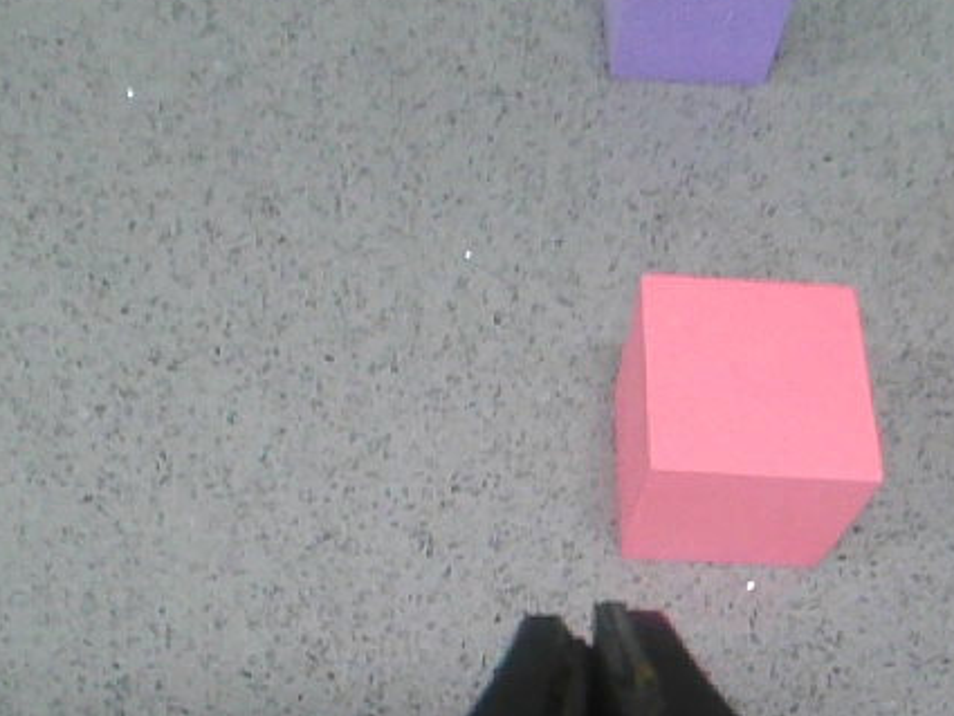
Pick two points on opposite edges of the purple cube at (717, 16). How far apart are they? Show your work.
Physical size ~ 6.7 cm
Opposite edges: (604, 16), (789, 16)
Size in pixels = 789 - 604 = 185 px
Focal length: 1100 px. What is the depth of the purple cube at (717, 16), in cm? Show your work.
Depth = focal length * physical size / size in pixels = 1100 * 6.7 / 185 = 39.8 cm
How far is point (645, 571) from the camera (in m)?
0.322
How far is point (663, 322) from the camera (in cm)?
29.2
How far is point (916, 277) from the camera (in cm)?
38.7
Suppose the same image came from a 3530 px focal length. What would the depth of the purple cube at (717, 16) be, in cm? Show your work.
Depth = focal length * physical size / size in pixels = 3530 * 6.7 / 185 = 127.8 cm
